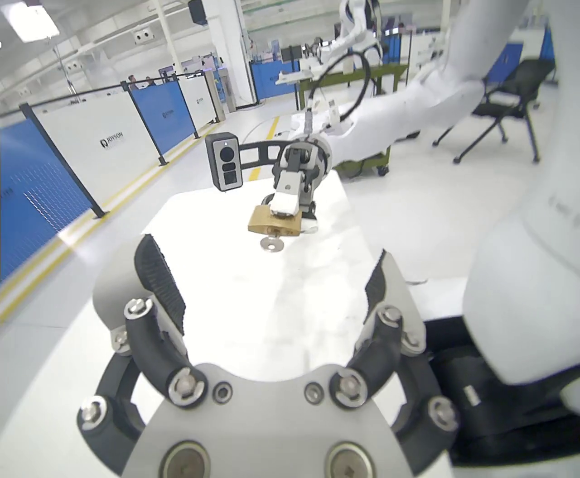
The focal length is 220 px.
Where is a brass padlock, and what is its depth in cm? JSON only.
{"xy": [264, 223], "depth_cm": 18.6}
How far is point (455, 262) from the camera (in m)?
1.079
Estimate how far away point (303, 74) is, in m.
1.849
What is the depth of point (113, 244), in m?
1.819
